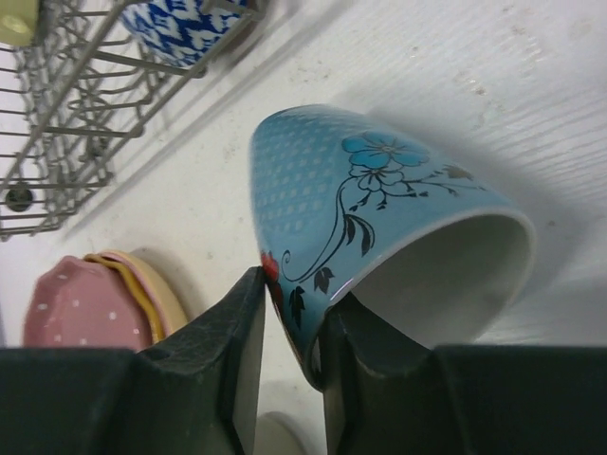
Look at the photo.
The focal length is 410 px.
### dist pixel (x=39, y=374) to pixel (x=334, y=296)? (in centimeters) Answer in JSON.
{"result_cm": 8.1}

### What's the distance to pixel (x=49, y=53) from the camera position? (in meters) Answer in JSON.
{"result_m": 0.448}

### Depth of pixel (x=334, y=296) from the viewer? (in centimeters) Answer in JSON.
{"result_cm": 10.7}

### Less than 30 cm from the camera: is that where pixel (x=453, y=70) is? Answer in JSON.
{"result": true}

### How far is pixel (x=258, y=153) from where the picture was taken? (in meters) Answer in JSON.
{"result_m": 0.167}

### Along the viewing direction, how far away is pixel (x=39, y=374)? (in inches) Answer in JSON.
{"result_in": 1.3}

